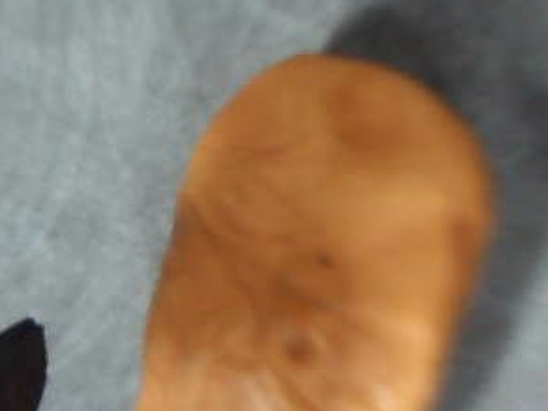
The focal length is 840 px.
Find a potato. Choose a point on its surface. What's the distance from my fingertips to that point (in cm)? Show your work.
Where the fingertips would meet: at (363, 344), depth ≈ 12.3 cm
Potato: at (308, 310), depth ≈ 12.5 cm
Ahead = object depth − fingertip depth = 12.5 − 12.3 = 0.2 cm
Right of the fingertips ≈ -0.8 cm
Down from the fingertips ≈ -0.5 cm
Total distance = √(ahead² + right² + down²) = √(0.2² + (-0.8)² + (-0.5)²) = 1.0 cm
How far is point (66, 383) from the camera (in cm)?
19.7
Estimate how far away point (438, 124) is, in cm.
13.2
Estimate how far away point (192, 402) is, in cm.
13.1
